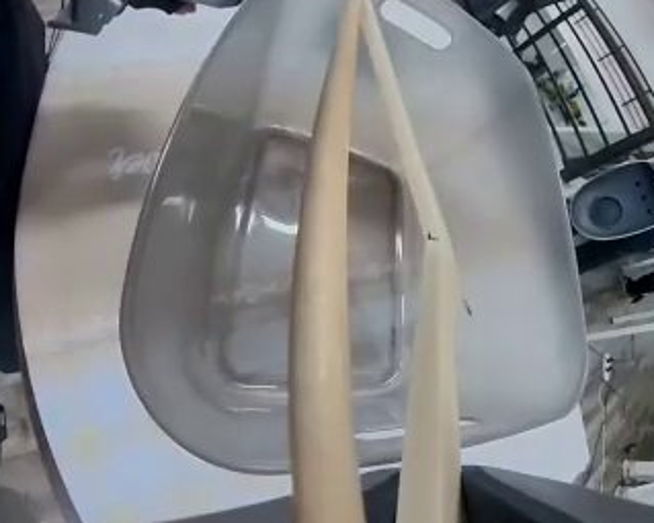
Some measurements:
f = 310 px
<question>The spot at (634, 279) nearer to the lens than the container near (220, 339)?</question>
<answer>No</answer>
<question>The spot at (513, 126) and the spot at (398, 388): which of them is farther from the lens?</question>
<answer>The spot at (398, 388)</answer>
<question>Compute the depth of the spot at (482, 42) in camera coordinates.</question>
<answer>25.8 centimeters</answer>
